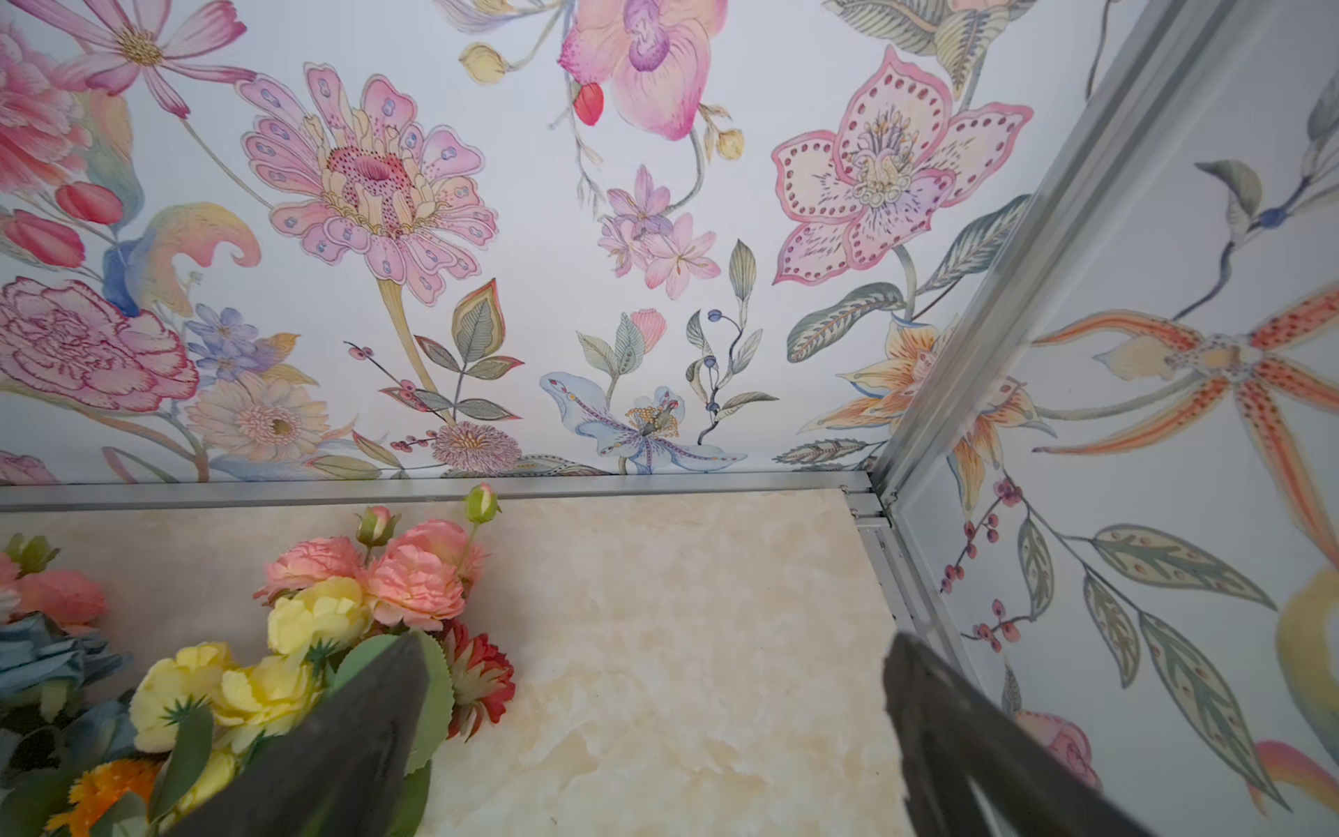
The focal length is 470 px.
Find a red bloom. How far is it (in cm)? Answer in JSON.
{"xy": [481, 669], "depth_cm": 33.2}
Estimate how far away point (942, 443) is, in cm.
48.7
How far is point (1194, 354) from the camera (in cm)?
28.4
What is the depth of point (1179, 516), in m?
0.292
